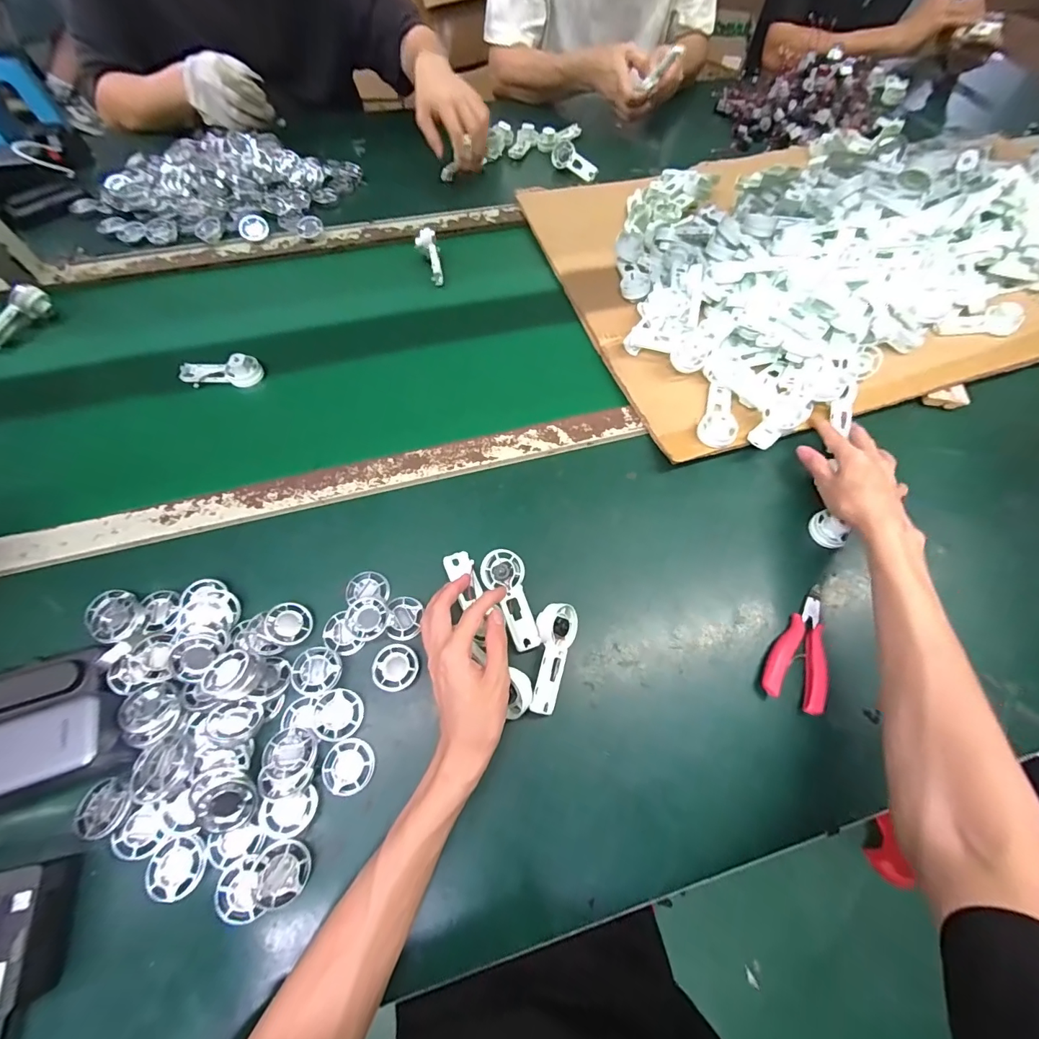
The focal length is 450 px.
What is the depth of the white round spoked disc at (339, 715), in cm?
37.3
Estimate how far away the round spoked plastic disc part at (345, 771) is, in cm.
36.3
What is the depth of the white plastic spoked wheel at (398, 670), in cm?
39.8
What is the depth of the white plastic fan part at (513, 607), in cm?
41.3
